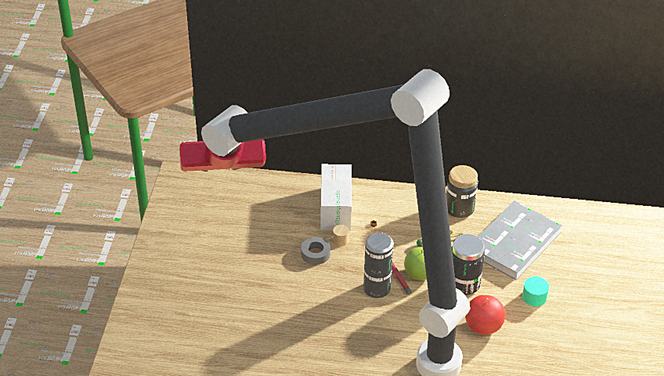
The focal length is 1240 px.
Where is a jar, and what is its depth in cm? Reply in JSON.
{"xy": [461, 191], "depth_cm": 251.5}
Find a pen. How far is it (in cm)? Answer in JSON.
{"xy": [401, 280], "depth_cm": 243.0}
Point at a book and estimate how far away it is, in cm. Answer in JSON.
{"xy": [517, 239], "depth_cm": 249.9}
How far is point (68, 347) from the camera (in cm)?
323.4
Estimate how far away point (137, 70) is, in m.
3.343
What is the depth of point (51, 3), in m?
4.364
